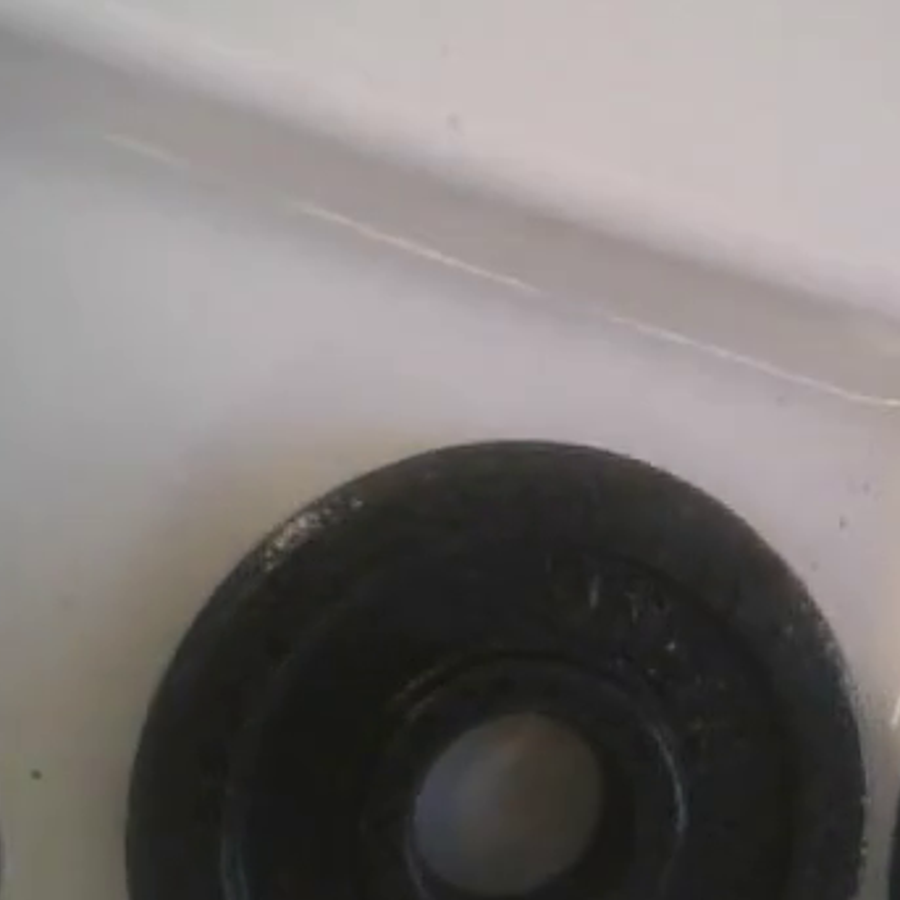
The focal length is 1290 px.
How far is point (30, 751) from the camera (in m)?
0.163
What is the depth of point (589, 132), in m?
0.171
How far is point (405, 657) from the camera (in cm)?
15.7
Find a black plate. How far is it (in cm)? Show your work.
Position in the image: (512, 557)
Edges: (127, 817), (861, 817)
Apparent span = 861 - 127 = 734 px
Physical span ≈ 9.2 cm
Depth = focal length · physical span / apparent span = 1290 · 9.2 / 734 = 16.2 cm
